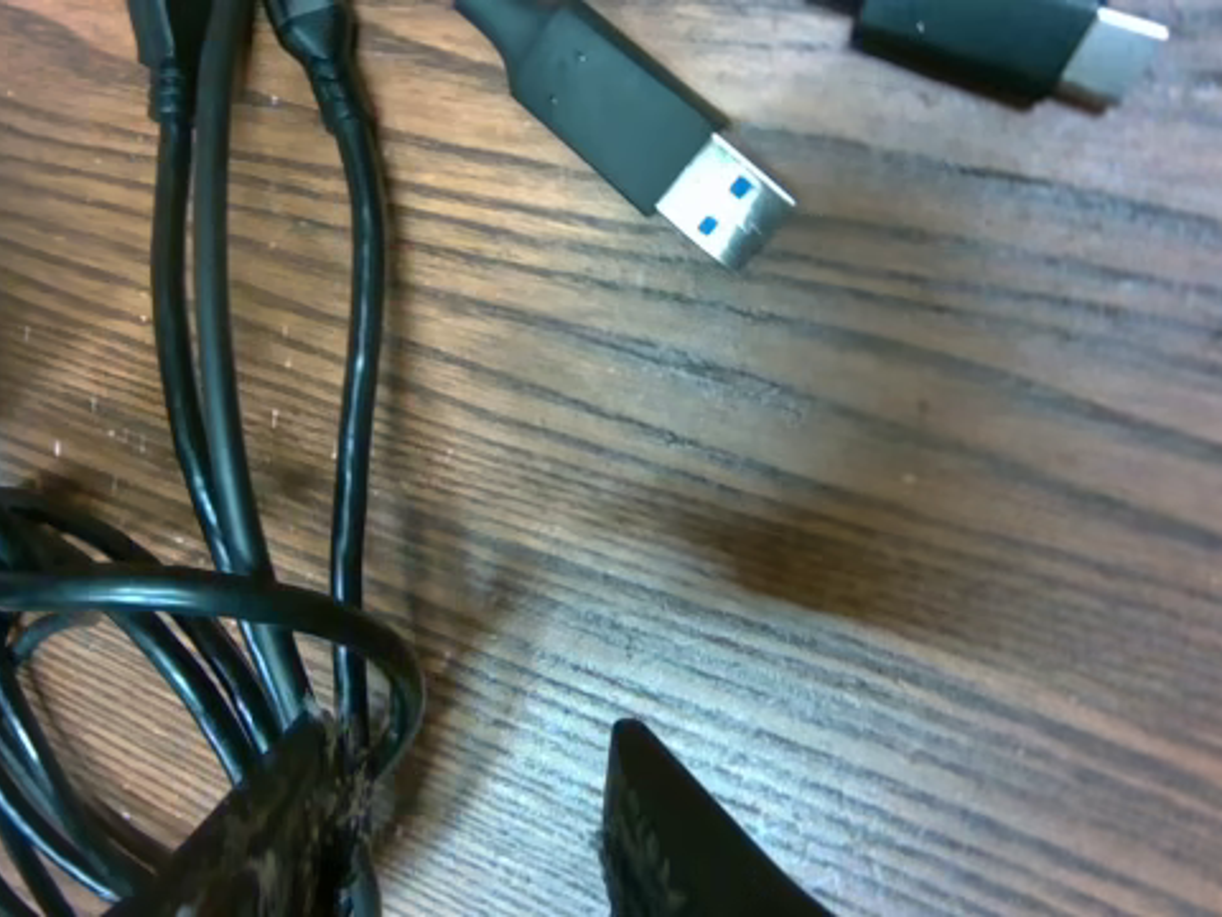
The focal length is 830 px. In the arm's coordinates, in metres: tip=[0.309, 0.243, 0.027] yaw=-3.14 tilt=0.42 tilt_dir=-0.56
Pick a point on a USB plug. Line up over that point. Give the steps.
USB plug: pixel (589, 85)
Going straight down, the gripper lands at: (572, 635)
Error right in the image ≈ 0.001 m
Error up in the image ≈ 0.078 m
Image right, in the arm's axes = (cos(yaw), sin(yaw)) = (cos(-3.14), sin(-3.14)) = (-1.000, -0.002)
Image up, in the arm's axes = (-sin(yaw), cos(yaw)) = (0.002, -1.000)
Move = error right · image right + error up · image up = 0.001 · (-1.000, -0.002) + 0.078 · (0.002, -1.000) = (-0.001, -0.078) m
Goal = tip + move = (0.309, 0.243) + (-0.001, -0.078) = (0.308, 0.165) m
Length of the move = √((-0.001)² + (-0.078)²) = 0.078 m
Lined up before the move (within 0.02 m)? 0.078 ≥ 0.02, so no
